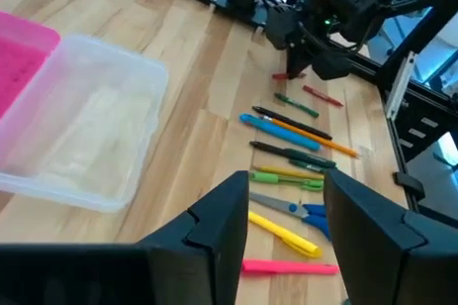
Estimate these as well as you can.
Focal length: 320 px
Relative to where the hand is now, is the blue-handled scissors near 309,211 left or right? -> right
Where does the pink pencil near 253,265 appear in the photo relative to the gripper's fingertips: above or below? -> Below
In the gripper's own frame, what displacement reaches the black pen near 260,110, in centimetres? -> 1.0 to the left, 8.9 down and 39.3 forward
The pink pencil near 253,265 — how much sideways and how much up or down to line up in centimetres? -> 1.7 to the left and 19.3 down
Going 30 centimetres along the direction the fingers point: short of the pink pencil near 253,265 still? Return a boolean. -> False
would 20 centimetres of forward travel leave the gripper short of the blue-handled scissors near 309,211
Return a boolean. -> True
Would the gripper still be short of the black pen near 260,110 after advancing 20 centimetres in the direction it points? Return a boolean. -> True
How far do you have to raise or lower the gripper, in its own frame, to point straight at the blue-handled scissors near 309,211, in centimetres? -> 18.7 down
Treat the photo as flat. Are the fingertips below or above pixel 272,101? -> Below
